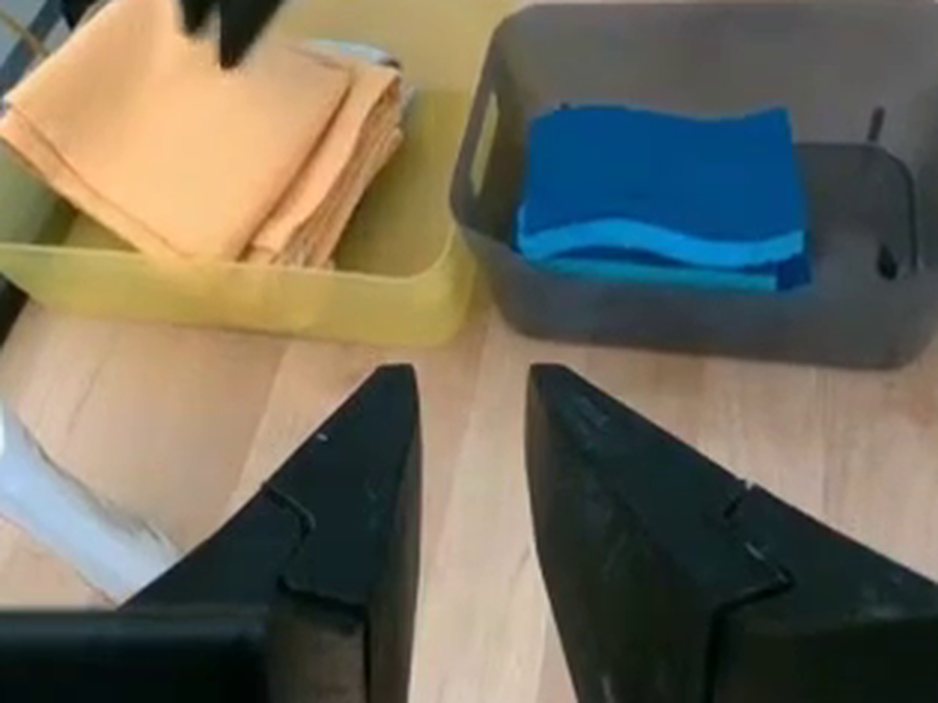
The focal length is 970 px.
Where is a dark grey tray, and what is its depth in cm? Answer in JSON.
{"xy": [739, 302], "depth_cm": 36.9}
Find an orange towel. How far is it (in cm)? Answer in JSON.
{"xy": [206, 129], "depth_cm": 47.4}
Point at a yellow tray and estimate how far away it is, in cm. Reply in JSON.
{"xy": [192, 287], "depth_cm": 44.3}
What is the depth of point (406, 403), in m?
0.095
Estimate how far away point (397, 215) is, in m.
0.498
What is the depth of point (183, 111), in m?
0.485
